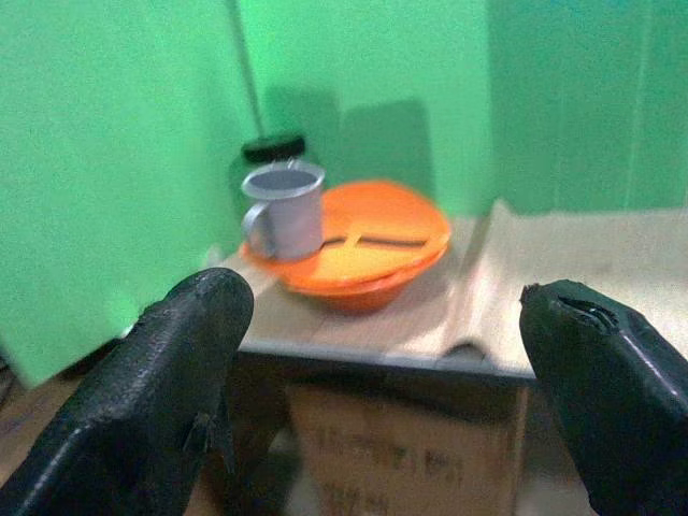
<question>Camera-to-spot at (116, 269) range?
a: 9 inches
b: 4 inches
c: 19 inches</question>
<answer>c</answer>
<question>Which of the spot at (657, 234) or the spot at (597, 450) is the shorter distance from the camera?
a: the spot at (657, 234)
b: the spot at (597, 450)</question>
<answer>b</answer>
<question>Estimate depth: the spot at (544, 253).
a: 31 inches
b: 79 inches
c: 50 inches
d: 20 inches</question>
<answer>d</answer>
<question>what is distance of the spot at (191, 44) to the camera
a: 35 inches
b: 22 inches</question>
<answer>b</answer>
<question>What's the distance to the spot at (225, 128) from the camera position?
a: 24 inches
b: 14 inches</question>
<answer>a</answer>
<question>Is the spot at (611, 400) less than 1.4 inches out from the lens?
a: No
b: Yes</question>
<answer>a</answer>
